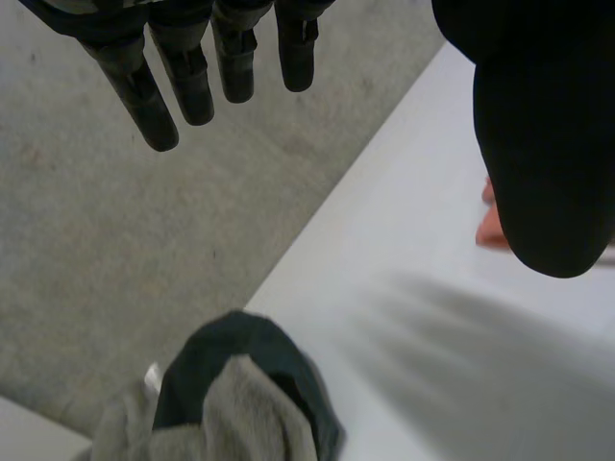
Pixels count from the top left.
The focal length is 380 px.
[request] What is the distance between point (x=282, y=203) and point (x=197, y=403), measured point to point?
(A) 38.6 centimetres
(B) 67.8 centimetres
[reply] (A) 38.6 centimetres
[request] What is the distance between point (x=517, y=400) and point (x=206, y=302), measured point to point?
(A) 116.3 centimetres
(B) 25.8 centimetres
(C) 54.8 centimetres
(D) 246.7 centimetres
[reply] (C) 54.8 centimetres
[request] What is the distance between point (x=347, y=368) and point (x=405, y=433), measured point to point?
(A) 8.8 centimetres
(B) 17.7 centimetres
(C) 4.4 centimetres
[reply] (A) 8.8 centimetres
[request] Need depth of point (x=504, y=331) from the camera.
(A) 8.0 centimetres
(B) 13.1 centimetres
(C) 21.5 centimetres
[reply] (C) 21.5 centimetres
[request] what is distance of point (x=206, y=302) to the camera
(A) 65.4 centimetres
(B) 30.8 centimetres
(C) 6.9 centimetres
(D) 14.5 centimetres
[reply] (A) 65.4 centimetres
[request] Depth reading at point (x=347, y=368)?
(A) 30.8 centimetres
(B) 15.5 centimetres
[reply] (A) 30.8 centimetres
